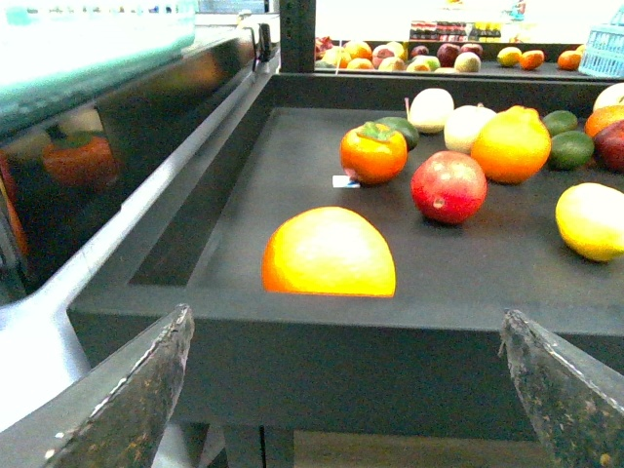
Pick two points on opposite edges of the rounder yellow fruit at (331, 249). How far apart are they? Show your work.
Actual size ≈ 8.7 cm
Endpoints: (265, 247), (390, 252)
Size in the image = √((390 - 265)² + (252 - 247)²) = 125 px
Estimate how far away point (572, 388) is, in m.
0.076
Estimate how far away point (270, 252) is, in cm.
27.0
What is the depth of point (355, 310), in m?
0.205
